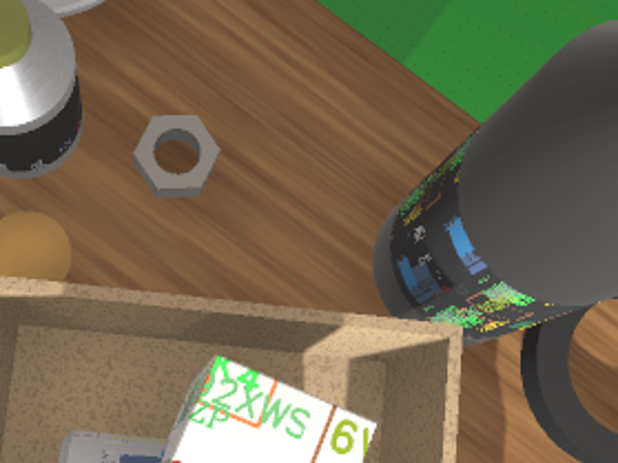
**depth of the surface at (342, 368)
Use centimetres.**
57

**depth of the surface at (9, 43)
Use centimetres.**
45

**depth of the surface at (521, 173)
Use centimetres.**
37

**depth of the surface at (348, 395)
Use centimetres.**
57

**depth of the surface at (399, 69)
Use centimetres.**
61

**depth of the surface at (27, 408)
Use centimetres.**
54

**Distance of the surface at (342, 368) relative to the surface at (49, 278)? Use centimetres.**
16

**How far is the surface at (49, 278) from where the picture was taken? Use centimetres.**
53

